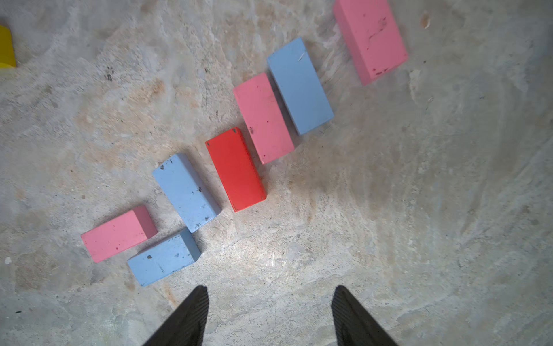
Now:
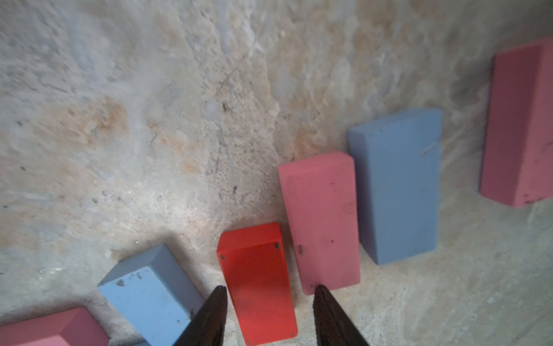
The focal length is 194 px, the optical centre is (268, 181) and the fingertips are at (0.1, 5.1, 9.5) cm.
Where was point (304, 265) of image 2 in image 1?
[256, 140]
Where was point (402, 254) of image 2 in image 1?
[313, 123]
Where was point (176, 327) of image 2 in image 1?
[192, 197]
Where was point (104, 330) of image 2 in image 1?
[154, 224]
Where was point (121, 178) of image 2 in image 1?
[162, 117]
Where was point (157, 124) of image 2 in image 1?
[177, 86]
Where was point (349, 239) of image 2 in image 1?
[277, 118]
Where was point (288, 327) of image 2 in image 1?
[257, 189]
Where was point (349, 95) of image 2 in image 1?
[263, 49]
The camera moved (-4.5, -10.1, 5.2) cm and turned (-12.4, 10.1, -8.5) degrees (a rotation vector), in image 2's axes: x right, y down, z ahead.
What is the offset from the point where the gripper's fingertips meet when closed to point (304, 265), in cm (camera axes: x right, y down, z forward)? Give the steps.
Same point in image 1: (256, 140)
Lens distortion: small
Corrected for the turn = (256, 140) rotated by (12.4, -10.1, 8.5) degrees = (229, 87)
Parallax in y = 87 - 265 = -178 px
Pixels from centre = 87 - 181 = -94 px
Depth = (focal length * move down - pixels from centre * move ahead) / parallax = (194 * (-10.1) - (-94) * 5.2) / (-178) = (-1959.4 - (-488.8)) / (-178) = -1470.6 / (-178) = 8.3 cm
Right of the camera ≈ 1.5 cm
Down from the camera ≈ 3.3 cm
From the fingertips = (right, down, depth) - fingertips = (1.5, 3.3, 8.3) - (0.1, 5.1, 9.5) = (1.4, -1.8, -1.2) cm
Would the fingertips close on that exact spot? no
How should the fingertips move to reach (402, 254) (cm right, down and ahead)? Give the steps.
Same point in image 1: (313, 123)
Lens distortion: small
Corrected for the turn = (313, 123) rotated by (12.4, -10.1, 8.5) degrees = (292, 81)
Parallax in y = 81 - 254 = -173 px
Pixels from centre = 81 - 181 = -100 px
Depth = (focal length * move down - pixels from centre * move ahead) / parallax = (194 * (-10.1) - (-100) * 5.2) / (-173) = (-1959.4 - (-520)) / (-173) = -1439.4 / (-173) = 8.3 cm
Right of the camera ≈ 5.8 cm
Down from the camera ≈ 2.9 cm
From the fingertips = (right, down, depth) - fingertips = (5.8, 2.9, 8.3) - (0.1, 5.1, 9.5) = (5.7, -2.2, -1.2) cm
Would the fingertips close on that exact spot? no
